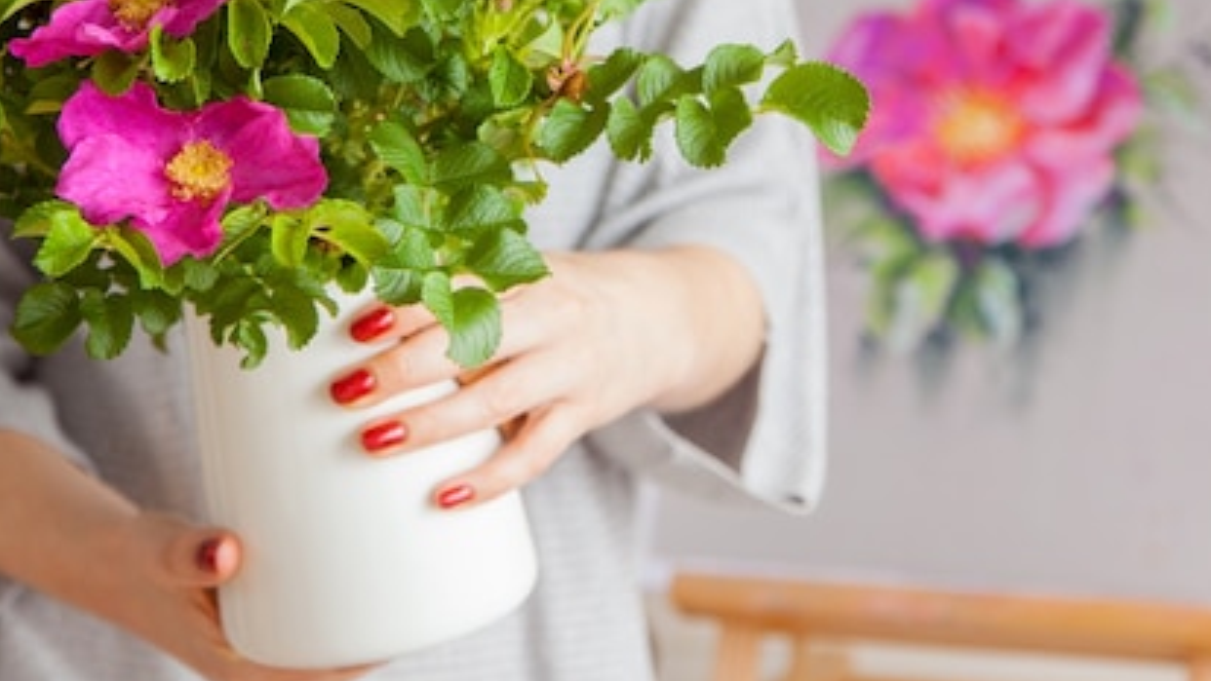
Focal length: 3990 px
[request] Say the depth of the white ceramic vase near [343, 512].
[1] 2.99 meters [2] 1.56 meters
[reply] [2]
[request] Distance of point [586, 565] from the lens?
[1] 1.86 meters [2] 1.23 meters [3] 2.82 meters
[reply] [1]
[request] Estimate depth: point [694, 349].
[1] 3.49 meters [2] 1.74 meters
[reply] [2]
